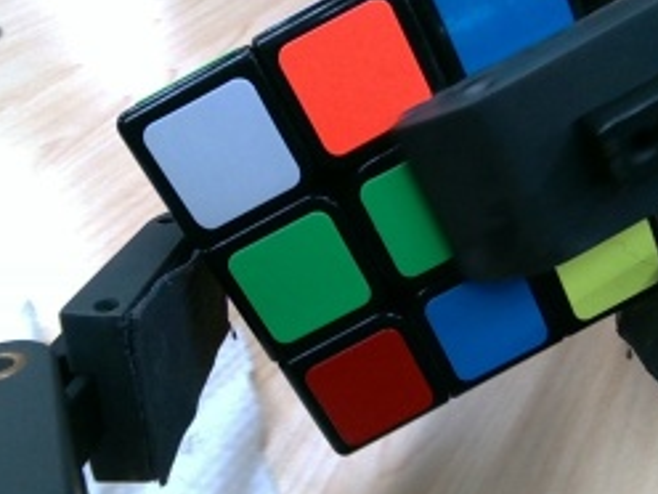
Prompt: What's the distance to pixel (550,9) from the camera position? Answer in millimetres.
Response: 71

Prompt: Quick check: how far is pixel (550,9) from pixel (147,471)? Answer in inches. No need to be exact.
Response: 3

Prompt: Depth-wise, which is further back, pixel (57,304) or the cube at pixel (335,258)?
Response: pixel (57,304)

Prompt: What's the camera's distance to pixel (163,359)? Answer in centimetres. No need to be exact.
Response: 8

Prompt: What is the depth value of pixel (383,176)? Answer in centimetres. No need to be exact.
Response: 8

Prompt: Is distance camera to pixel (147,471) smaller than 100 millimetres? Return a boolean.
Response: True

